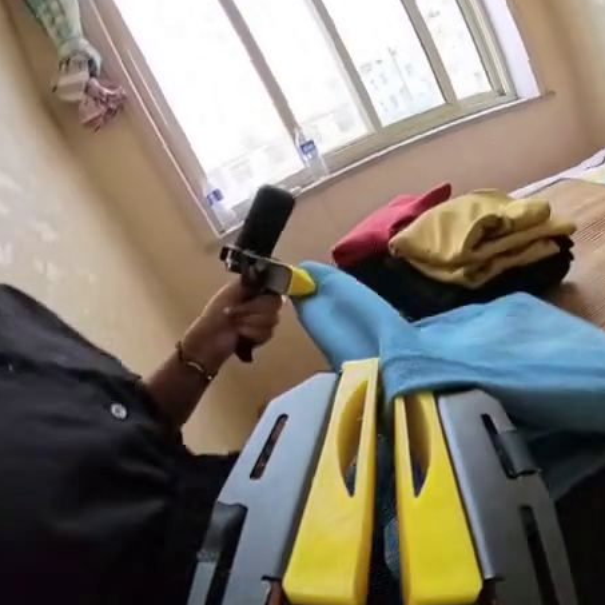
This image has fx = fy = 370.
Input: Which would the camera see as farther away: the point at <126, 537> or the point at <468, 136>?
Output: the point at <468, 136>
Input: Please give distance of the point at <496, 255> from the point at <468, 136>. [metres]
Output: around 1.38 m
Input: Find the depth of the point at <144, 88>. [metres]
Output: around 1.55 m
